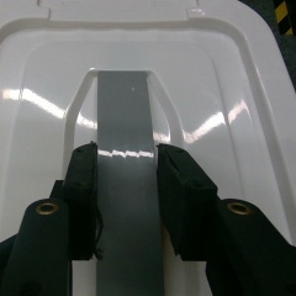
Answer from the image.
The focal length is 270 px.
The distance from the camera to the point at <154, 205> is 4.1 inches.
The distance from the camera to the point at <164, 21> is 7.6 inches.
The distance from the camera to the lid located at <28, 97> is 6.4 inches.
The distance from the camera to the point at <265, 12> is 51.0 inches.
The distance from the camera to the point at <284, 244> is 2.5 inches.
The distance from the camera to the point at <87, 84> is 6.8 inches.
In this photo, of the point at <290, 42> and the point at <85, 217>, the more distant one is the point at <290, 42>.
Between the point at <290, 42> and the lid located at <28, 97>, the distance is 52.4 inches.
